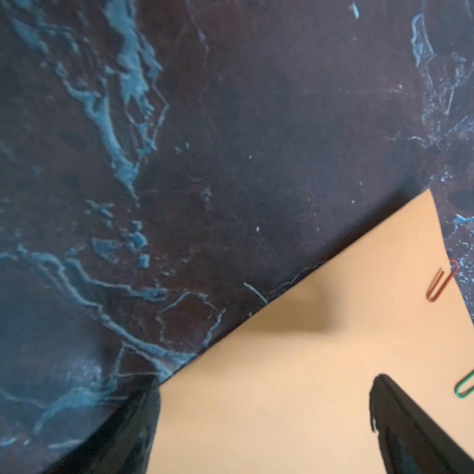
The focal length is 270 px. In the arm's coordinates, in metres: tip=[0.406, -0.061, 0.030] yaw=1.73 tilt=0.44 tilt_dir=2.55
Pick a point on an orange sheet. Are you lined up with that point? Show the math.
Orange sheet: at (266, 409)
Spot straight below the gripper: (257, 365)
Error right in the image ≈ 0.003 m
Error up in the image ≈ -0.020 m
Image right, in the arm's axes = (cos(yaw), sin(yaw)) = (cos(1.73), sin(1.73)) = (-0.159, 0.987)
Image up, in the arm's axes = (-sin(yaw), cos(yaw)) = (-0.987, -0.159)
Move = error right · image right + error up · image up = 0.003 · (-0.159, 0.987) + (-0.020) · (-0.987, -0.159) = (0.019, 0.006) m
Target = tip + move = (0.406, -0.061) + (0.019, 0.006) = (0.425, -0.055) m
Length of the move = √(0.019² + 0.006²) = 0.01992 m
Lined up (within 0.02 m)? 0.01992 < 0.02, so yes
